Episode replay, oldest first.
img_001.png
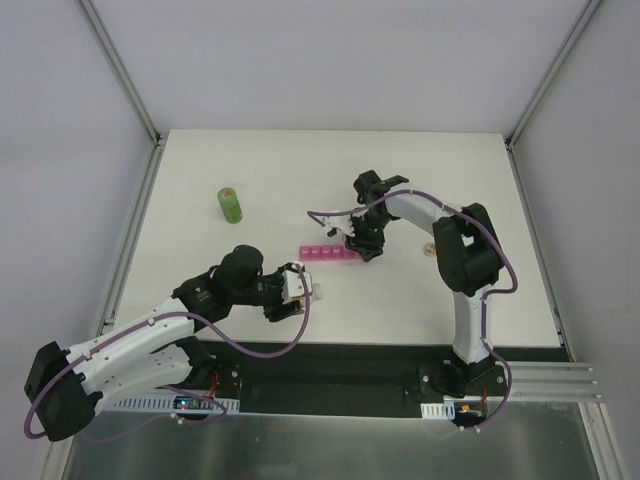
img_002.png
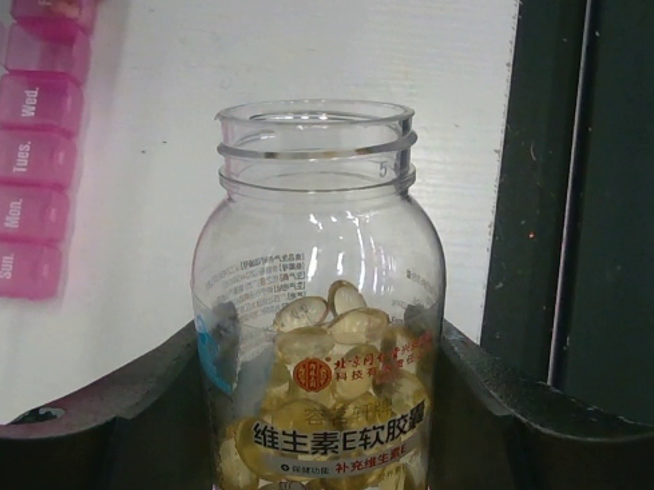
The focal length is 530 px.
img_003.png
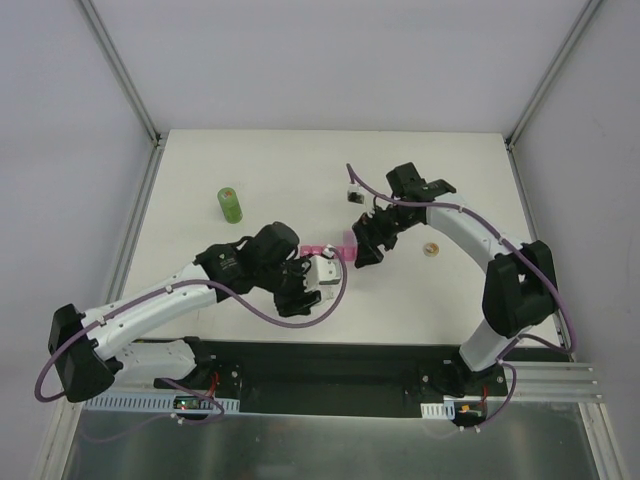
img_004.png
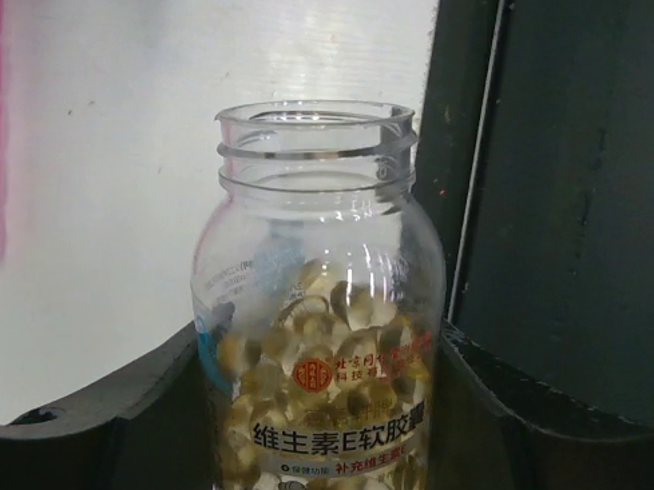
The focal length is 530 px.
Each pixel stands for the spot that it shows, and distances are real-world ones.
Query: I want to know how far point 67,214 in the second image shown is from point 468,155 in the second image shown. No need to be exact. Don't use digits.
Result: Two hundred six millimetres
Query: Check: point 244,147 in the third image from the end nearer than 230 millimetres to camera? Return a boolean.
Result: True
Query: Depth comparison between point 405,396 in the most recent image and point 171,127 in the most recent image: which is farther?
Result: Point 171,127 in the most recent image
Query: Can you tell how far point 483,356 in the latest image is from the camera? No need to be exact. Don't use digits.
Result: One hundred four millimetres
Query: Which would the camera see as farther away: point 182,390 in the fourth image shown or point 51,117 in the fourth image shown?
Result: Point 51,117 in the fourth image shown
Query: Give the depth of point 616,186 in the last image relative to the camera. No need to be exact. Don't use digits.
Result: Two hundred eighty-five millimetres
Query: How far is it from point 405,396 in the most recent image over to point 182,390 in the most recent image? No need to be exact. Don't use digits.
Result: Forty-one millimetres
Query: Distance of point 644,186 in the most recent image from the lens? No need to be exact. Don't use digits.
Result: Two hundred eighty-five millimetres
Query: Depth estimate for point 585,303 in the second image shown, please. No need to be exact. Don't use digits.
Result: Two hundred thirty-nine millimetres
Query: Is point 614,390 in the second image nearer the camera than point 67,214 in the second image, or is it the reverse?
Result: Point 614,390 in the second image
